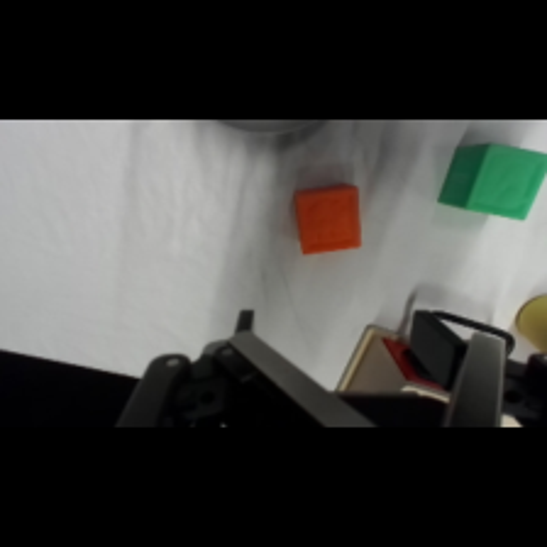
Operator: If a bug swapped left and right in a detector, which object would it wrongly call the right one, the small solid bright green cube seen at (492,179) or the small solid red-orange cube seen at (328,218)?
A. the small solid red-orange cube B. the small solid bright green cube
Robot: A. the small solid red-orange cube
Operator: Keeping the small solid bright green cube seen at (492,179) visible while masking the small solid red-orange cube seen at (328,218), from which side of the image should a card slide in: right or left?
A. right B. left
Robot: B. left
